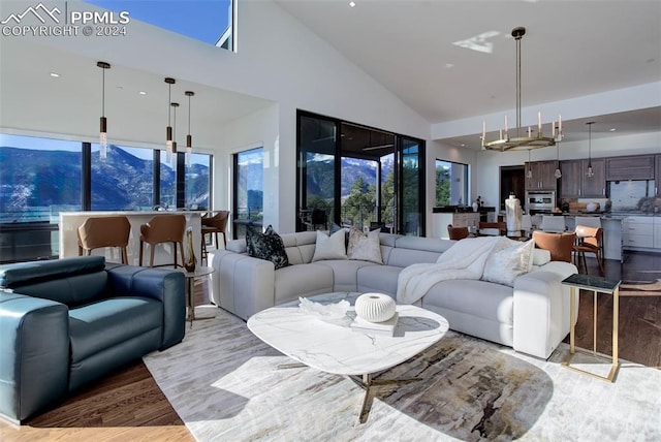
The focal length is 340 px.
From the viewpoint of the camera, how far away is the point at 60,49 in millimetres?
3578

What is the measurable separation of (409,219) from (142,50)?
6110 mm

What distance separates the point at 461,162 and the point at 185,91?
7.59 metres

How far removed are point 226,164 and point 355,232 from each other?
160 inches

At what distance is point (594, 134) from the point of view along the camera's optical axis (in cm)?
809

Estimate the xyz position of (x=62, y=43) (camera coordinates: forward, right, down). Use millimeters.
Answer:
(3574, -2850, -1884)

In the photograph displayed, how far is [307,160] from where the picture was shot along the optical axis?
587 cm

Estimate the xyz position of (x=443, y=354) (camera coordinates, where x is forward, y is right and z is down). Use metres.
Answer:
(2.60, 0.87, 1.03)

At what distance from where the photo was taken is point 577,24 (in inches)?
167

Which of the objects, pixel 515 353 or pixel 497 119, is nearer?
pixel 515 353

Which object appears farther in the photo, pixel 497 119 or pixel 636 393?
pixel 497 119

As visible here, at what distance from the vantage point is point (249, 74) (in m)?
5.02

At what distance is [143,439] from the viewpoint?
1.70 metres

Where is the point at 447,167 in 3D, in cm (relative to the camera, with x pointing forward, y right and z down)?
(938, 327, -148)

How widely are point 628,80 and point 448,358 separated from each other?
5743mm

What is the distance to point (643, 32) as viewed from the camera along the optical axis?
423 centimetres

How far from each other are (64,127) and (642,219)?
11741 millimetres

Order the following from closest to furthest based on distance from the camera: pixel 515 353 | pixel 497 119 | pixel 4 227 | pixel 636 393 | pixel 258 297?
pixel 636 393 → pixel 515 353 → pixel 258 297 → pixel 4 227 → pixel 497 119

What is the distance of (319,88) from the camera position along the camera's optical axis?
19.4 feet

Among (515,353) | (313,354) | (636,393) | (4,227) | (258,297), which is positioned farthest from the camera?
(4,227)

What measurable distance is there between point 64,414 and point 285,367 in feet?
4.21

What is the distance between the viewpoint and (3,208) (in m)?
5.17

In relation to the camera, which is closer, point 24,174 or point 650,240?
point 24,174
